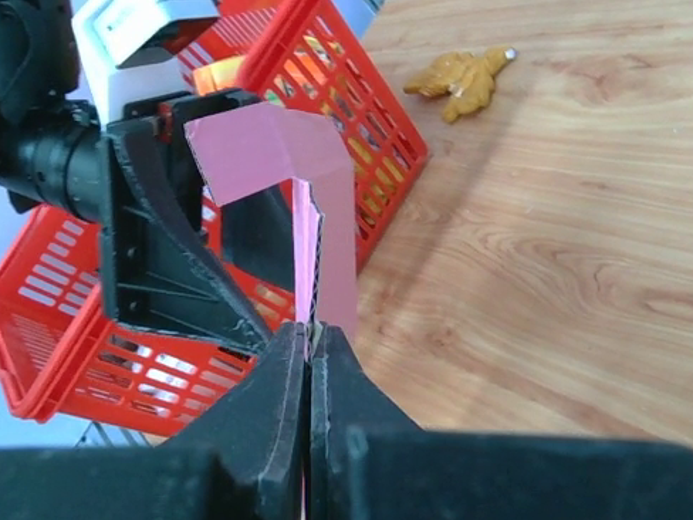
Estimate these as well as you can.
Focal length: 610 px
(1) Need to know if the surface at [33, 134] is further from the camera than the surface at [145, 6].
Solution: Yep
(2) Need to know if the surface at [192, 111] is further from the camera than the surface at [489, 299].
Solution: Nope
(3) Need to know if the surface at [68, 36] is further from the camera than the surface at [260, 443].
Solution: Yep
